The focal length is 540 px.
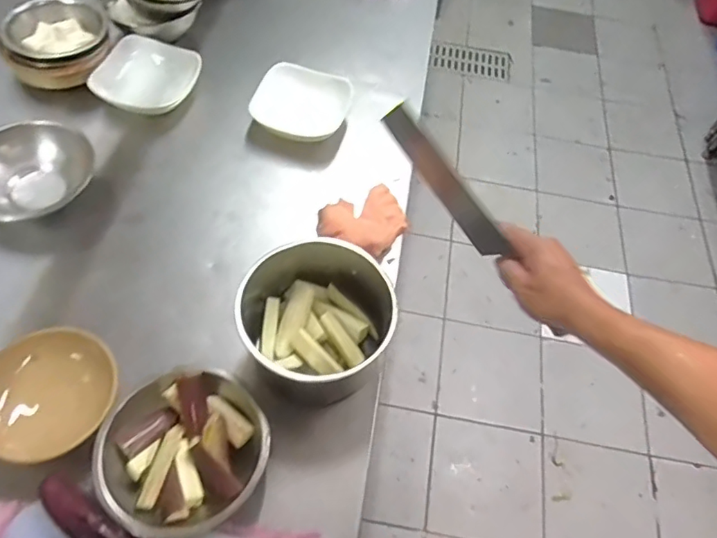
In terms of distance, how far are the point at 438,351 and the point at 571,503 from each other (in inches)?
20.45

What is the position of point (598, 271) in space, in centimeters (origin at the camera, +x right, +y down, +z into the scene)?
(78.4, 0.8, 177.2)

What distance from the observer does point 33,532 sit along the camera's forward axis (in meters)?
0.52

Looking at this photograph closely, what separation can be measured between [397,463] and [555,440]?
444 millimetres

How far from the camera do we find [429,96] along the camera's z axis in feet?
7.44

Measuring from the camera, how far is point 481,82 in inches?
88.94

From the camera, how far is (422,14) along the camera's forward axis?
3.722ft

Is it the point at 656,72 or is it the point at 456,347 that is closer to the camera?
the point at 456,347

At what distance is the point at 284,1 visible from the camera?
1095mm

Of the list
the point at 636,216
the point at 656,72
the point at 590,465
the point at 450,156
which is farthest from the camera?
the point at 656,72

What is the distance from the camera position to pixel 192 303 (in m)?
0.72

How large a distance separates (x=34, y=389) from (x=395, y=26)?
3.017 feet

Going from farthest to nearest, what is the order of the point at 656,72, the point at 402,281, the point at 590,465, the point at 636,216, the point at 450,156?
the point at 656,72 > the point at 450,156 > the point at 636,216 > the point at 402,281 > the point at 590,465

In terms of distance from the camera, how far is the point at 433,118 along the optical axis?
6.804ft

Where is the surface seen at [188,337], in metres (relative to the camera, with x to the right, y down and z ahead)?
(-0.215, 0.087, 0.683)

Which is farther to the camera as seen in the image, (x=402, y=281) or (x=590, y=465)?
(x=402, y=281)

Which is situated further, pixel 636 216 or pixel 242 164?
pixel 636 216

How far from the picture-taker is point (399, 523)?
4.360 feet

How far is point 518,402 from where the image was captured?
4.974 ft

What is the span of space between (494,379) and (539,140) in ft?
3.42

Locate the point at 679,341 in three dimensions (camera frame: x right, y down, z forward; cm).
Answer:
(29.6, 6.7, 50.1)

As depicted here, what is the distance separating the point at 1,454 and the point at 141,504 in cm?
15.4

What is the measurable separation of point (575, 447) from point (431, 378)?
0.43m
